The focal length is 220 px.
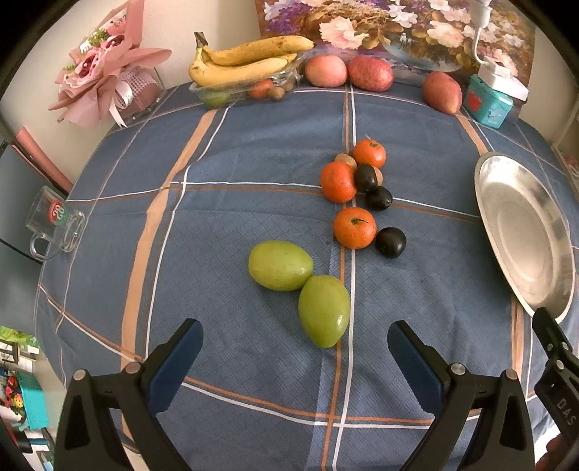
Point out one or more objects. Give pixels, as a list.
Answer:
- glass mug (54, 221)
- pink bouquet (105, 73)

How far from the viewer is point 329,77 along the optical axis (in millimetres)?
277

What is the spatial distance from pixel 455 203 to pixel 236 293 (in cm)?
24.9

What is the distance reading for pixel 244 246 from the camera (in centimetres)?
20.6

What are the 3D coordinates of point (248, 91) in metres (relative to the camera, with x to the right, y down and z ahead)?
(-0.072, -0.264, 0.284)

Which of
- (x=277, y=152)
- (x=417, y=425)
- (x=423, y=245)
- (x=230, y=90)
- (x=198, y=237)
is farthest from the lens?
(x=230, y=90)

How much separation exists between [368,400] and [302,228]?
162 mm

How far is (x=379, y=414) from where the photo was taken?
135 millimetres

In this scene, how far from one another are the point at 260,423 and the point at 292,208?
0.655 feet

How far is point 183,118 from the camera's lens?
321 millimetres

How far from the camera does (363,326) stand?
16.7 centimetres

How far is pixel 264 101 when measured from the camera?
0.297 m

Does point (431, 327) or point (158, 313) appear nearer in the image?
point (431, 327)

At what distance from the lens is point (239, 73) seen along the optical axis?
0.249 m

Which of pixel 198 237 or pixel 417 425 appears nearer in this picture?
pixel 417 425

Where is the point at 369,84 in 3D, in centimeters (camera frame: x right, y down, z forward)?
(12.7, -27.9, 27.2)

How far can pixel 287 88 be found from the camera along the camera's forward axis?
0.290 m

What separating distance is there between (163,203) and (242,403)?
0.241 metres
